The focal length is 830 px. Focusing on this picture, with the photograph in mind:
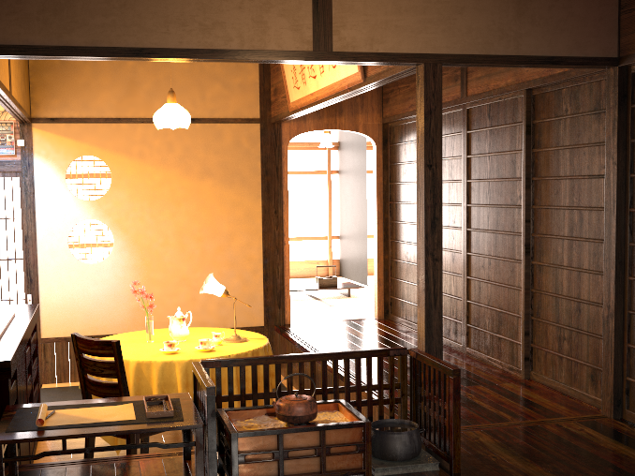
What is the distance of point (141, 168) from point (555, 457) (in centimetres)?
500

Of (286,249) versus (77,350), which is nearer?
(77,350)

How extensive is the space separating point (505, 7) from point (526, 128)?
1371mm

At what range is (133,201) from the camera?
25.8 feet

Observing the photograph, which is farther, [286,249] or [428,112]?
[286,249]

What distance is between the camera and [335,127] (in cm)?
834

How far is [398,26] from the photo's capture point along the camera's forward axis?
14.4 feet

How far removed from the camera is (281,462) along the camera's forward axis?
3637mm

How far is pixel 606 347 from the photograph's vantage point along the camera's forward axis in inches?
192

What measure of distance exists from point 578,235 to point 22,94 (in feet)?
14.6

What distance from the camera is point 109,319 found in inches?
309

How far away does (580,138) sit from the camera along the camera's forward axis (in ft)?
17.1

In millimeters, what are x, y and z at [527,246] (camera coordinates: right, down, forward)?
(1448, 63, 5786)

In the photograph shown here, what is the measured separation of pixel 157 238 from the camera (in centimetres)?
794

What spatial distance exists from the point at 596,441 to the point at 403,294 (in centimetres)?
391

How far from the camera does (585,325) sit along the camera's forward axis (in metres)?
5.20

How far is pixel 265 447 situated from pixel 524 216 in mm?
2895

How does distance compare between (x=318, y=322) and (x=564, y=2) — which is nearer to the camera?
(x=564, y=2)

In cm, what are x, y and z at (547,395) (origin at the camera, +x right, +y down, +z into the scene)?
(148, 102, 537)

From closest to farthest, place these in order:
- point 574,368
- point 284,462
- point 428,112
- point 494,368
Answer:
1. point 284,462
2. point 428,112
3. point 574,368
4. point 494,368

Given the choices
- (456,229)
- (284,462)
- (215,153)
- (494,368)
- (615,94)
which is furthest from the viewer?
(215,153)

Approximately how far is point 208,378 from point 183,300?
14.3ft

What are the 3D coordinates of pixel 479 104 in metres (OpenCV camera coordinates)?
(1.23, -1.01, 6.40)
